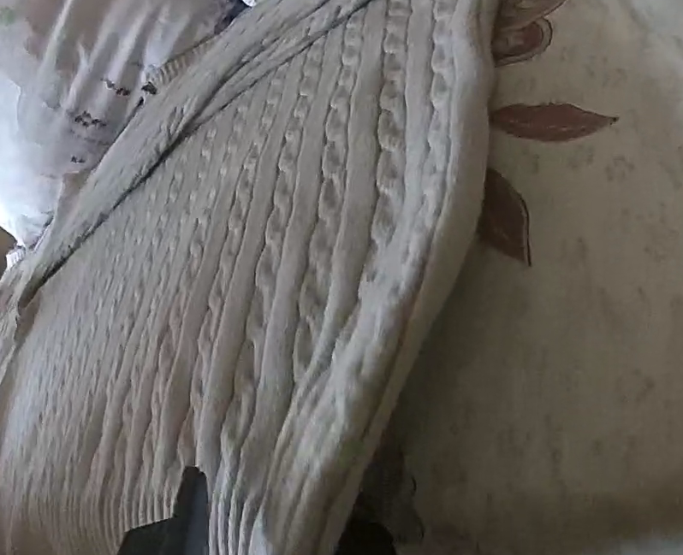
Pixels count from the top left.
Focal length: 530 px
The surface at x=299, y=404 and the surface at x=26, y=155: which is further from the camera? That would be the surface at x=26, y=155.
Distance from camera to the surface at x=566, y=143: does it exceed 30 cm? No.
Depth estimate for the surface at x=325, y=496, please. It's about 9.1 cm away.
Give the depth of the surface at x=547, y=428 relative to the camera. I'd estimate 9.2 cm.
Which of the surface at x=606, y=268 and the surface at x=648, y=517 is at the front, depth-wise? That's the surface at x=648, y=517.
